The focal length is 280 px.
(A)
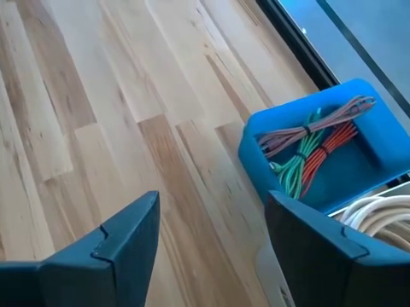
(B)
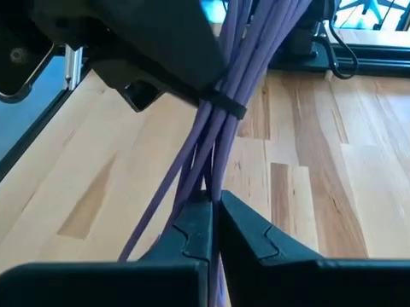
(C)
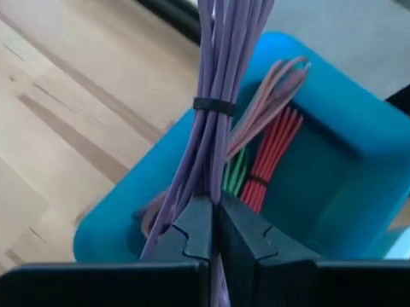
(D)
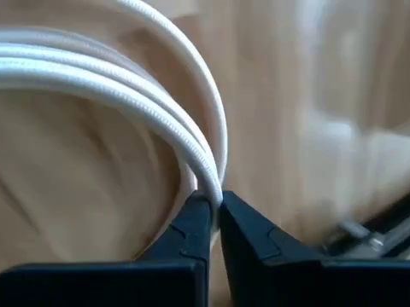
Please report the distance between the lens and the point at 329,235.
Maybe 25.4 centimeters.

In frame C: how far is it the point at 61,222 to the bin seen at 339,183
I get 21.9 centimeters.

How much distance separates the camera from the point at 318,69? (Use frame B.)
The depth is 47.3 centimeters.

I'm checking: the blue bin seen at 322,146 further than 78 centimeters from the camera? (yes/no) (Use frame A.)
No.

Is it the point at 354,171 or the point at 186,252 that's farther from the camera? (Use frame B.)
That's the point at 354,171.

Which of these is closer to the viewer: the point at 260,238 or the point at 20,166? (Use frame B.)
The point at 260,238.

